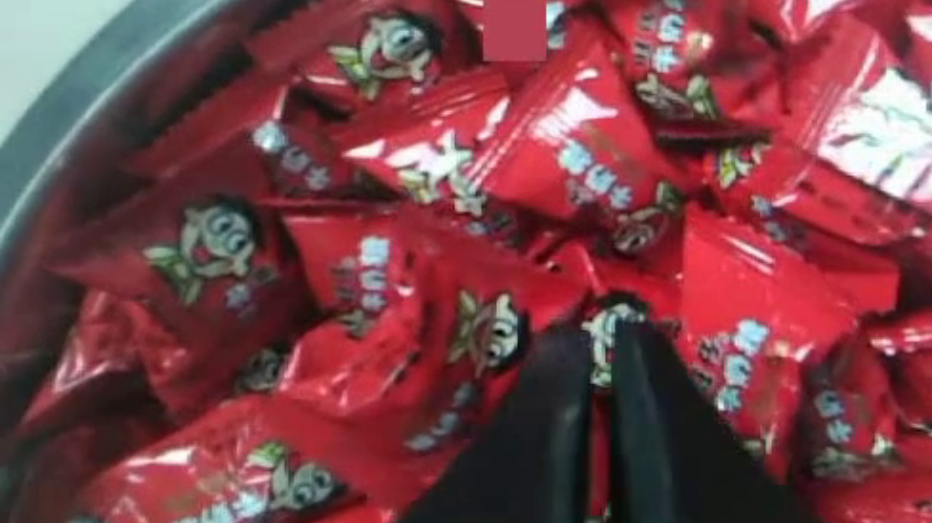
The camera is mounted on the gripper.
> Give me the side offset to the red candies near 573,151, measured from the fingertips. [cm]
left: 0.4 centimeters
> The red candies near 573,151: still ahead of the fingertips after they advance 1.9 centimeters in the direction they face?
yes
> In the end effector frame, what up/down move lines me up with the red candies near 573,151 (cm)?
up: 1.9 centimeters
